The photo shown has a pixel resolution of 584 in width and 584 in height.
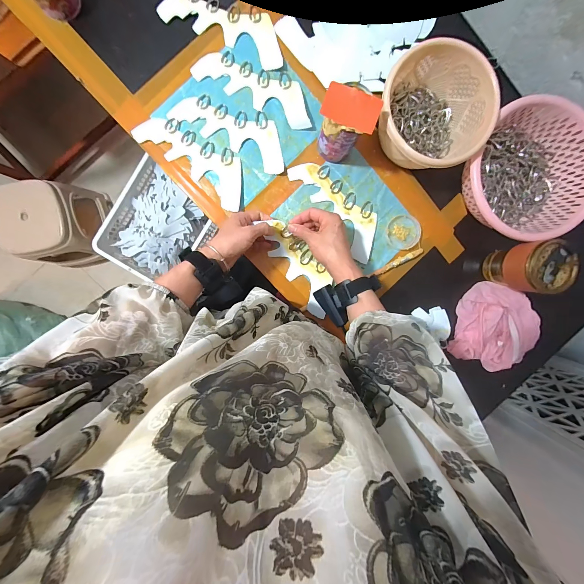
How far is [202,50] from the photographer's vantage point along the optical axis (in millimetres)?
454

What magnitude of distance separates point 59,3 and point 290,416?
0.689m

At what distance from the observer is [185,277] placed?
0.352 m

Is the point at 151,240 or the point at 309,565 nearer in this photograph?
the point at 309,565

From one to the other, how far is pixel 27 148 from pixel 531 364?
176.9cm

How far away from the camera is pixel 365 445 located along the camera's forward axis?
188 millimetres

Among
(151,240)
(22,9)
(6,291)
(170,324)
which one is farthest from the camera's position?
(6,291)

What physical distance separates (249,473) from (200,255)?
284mm

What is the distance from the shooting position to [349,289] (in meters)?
0.379

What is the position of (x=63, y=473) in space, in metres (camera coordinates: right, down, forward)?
(-0.112, 0.088, 0.129)

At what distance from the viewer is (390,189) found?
0.508m

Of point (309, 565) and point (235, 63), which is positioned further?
point (235, 63)

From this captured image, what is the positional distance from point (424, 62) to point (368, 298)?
1.292 feet

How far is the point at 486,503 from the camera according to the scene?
0.209m

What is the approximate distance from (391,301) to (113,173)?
4.045ft

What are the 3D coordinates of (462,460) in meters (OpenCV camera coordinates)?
(0.146, 0.145, 0.228)

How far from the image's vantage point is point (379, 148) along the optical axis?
482 millimetres

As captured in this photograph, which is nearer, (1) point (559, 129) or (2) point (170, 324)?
(2) point (170, 324)

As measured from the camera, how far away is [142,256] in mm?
994

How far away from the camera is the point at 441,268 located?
1.713 feet

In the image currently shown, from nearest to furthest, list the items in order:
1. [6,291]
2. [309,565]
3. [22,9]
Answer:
[309,565], [22,9], [6,291]

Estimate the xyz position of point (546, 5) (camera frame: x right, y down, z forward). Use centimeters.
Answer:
(38.0, -42.9, 39.6)

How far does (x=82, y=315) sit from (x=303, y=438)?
0.957 ft
